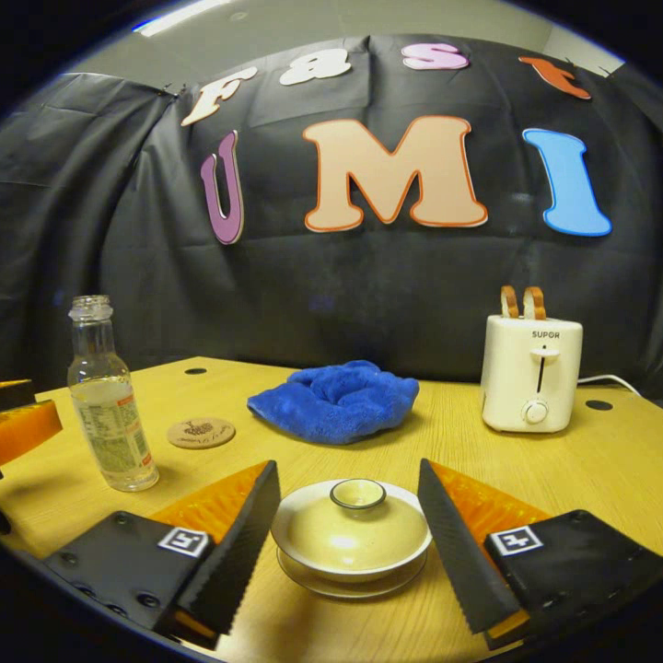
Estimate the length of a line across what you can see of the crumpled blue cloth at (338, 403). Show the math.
Real size ≈ 22.7 cm
Edges: (258, 417), (417, 391)
Size in pixels = √((417 − 258)² + (417 − 391)²) = 161 px
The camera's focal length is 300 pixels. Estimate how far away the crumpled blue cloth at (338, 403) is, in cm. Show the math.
Distance = focal length × real size / size in pixels = 300 × 22.7 / 161 = 42.3 cm
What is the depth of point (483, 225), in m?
0.528
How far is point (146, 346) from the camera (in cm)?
81.5
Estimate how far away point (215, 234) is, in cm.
65.7
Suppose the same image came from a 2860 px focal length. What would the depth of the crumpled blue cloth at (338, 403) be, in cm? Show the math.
Distance = focal length × real size / size in pixels = 2860 × 22.7 / 161 = 403.2 cm
